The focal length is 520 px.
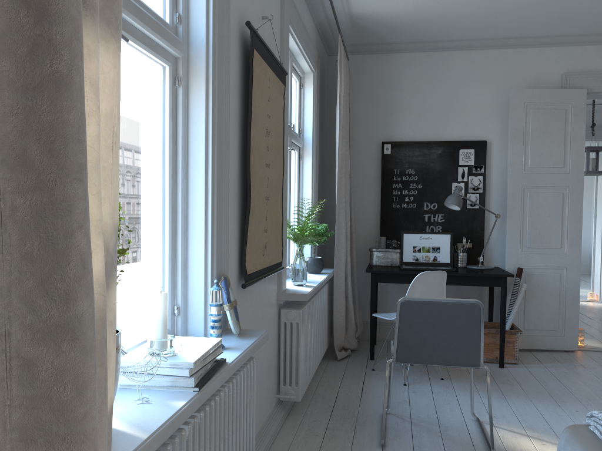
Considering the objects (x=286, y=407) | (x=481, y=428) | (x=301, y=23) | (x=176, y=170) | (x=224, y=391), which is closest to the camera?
(x=224, y=391)

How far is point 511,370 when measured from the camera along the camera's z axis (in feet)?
13.5

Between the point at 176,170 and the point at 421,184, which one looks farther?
the point at 421,184

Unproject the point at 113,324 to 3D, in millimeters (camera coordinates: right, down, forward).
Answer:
(-309, 147, 857)

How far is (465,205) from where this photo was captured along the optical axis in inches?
190

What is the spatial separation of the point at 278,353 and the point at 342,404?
58 centimetres

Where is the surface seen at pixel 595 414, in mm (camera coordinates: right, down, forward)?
(947, 578, 1674)

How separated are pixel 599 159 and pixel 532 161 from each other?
6.12 ft

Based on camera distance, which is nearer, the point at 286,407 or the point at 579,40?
the point at 286,407

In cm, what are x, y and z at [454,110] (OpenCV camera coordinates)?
(143, -116, 487)

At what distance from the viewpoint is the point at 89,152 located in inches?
27.3

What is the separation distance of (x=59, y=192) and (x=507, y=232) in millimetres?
4571

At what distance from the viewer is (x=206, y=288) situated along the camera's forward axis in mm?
1888

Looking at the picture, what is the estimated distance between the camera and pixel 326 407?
10.7 ft

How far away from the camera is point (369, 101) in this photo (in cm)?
500

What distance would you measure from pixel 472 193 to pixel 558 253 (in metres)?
0.92

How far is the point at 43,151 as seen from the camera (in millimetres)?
598

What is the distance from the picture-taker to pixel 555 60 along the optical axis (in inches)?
185

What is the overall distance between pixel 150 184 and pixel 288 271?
6.95ft

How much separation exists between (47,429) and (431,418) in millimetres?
2854

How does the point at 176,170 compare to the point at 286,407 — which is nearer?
the point at 176,170

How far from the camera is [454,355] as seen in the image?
8.77 feet

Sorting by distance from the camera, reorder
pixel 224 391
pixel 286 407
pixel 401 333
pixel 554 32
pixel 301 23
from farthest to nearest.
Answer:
pixel 554 32, pixel 301 23, pixel 286 407, pixel 401 333, pixel 224 391
